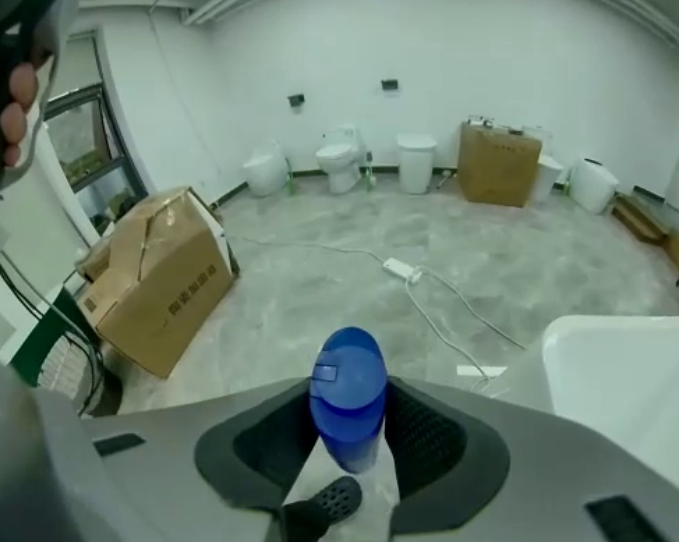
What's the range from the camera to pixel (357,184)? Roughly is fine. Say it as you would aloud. eight feet
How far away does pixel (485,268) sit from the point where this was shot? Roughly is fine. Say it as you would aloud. four feet
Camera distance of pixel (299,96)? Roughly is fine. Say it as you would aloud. seven feet
